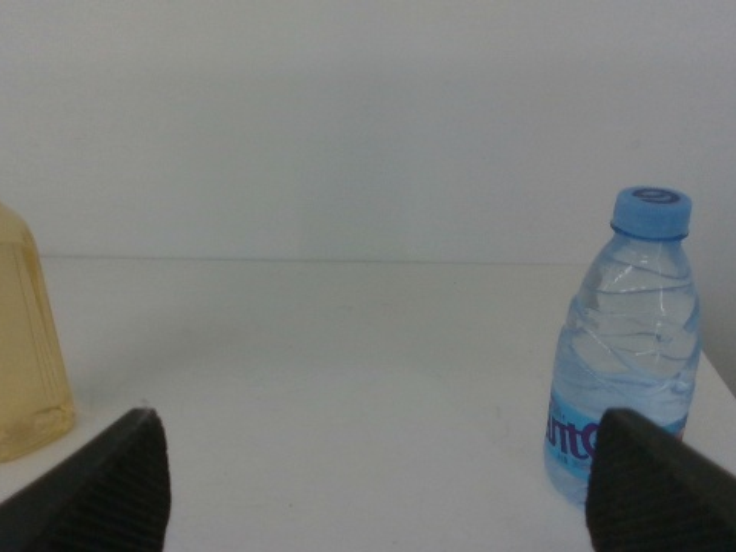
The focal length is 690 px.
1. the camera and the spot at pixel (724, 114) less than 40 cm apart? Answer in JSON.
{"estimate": false}
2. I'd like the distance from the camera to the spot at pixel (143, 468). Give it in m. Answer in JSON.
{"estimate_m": 0.102}
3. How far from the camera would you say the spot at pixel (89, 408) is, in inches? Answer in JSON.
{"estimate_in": 17.2}
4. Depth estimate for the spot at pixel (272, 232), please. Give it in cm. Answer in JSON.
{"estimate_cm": 64.9}
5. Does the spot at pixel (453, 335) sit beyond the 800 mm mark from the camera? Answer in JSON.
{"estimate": false}
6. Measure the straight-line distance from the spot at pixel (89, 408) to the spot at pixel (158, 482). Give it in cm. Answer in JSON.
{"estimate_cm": 36.0}
